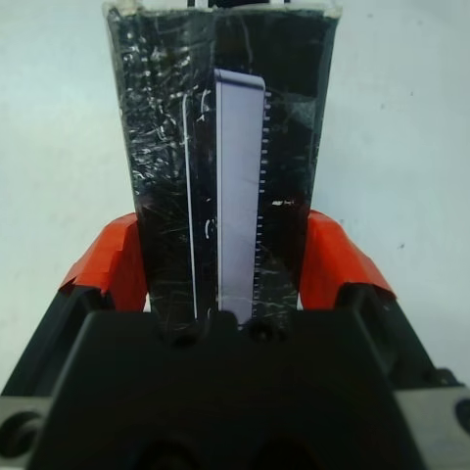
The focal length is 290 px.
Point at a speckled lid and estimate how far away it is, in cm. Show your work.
Pixel: (222, 148)
Opposite edges: (129, 163), (314, 166)
Span in pixels = sqrt((314 - 129)^2 + (166 - 163)^2) = 185 px
Physical span: about 6.1 cm
Depth = focal length * physical span / span in pixels = 290 * 6.1 / 185 = 9.6 cm
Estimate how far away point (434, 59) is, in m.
0.20
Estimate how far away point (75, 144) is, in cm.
15.9
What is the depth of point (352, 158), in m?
0.18
